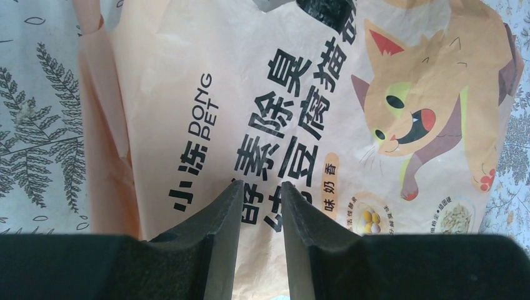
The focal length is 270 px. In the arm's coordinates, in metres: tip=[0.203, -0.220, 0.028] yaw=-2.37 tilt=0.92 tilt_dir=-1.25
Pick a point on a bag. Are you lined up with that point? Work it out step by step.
Bag: pixel (359, 112)
Where the gripper would land, going straight down: (258, 185)
Offset right in the image ≈ 0.074 m
Offset up in the image ≈ 0.043 m
Image right, in the arm's axes = (cos(yaw), sin(yaw)) = (cos(-2.37), sin(-2.37)) = (-0.717, -0.697)
Image up, in the arm's axes = (-sin(yaw), cos(yaw)) = (0.697, -0.717)
Move = offset right × image right + offset up × image up = 0.074 × (-0.717, -0.697) + 0.043 × (0.697, -0.717) = (-0.023, -0.082) m
New position = tip + move = (0.203, -0.220) + (-0.023, -0.082) = (0.180, -0.302) m
Length of the move = √((-0.023)² + (-0.082)²) = 0.085 m
Lined up (within 0.02 m)? 0.085 ≥ 0.02, so no
